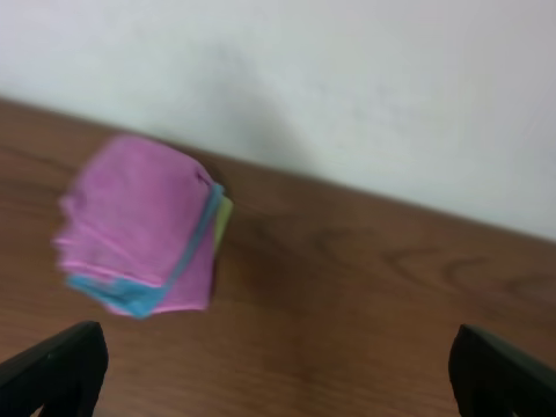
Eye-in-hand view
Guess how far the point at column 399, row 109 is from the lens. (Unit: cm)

49.0 centimetres

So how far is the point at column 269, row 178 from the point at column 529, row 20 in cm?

35.8 centimetres

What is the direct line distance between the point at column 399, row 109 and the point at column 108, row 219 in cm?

37.3 centimetres

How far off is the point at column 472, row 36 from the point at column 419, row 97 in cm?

8.9 centimetres

